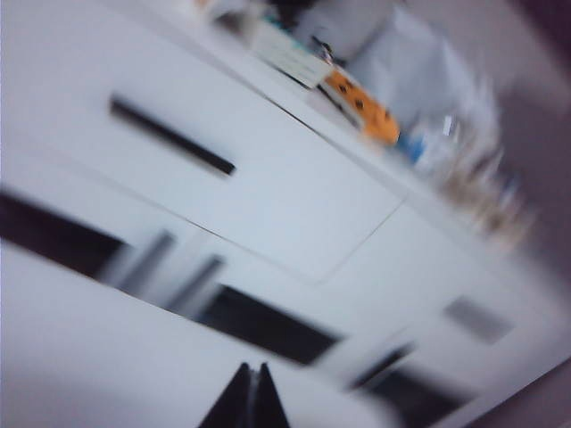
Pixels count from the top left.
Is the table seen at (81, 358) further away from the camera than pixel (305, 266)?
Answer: no
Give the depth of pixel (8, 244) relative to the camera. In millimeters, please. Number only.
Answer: 489
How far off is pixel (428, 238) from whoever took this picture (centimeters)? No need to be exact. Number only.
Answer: 61
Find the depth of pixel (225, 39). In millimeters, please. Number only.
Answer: 470
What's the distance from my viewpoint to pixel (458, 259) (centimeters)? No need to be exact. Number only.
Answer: 64
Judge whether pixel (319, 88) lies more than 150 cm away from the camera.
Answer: no
